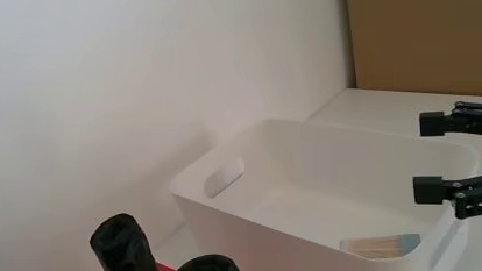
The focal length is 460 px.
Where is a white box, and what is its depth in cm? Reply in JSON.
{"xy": [274, 198], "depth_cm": 65.9}
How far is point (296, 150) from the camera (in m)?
0.625
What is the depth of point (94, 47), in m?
0.524
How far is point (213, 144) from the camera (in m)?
0.692
